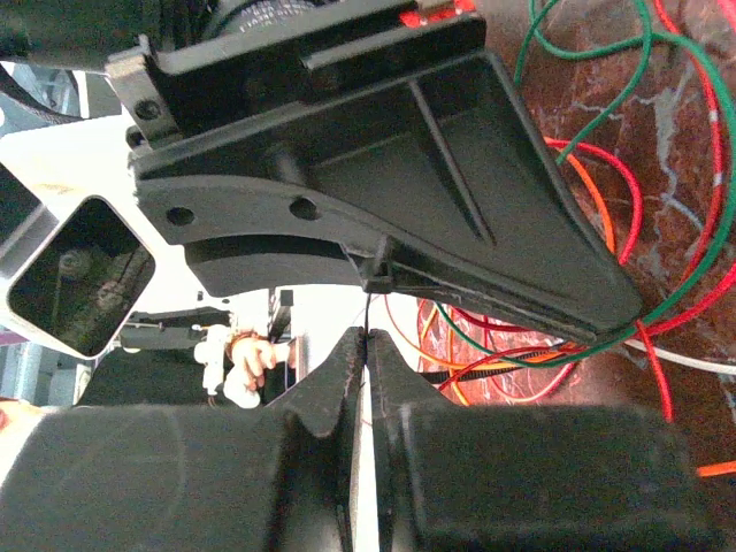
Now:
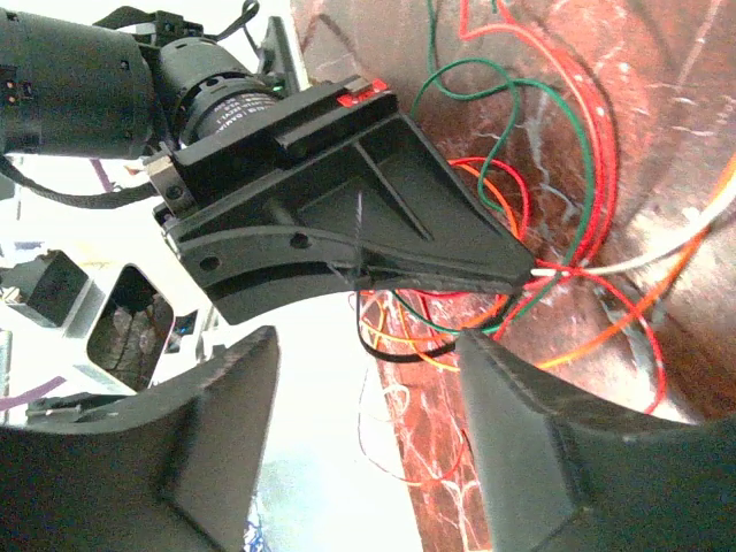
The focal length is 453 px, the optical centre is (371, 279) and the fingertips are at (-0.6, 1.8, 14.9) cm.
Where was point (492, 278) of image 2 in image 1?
[570, 321]
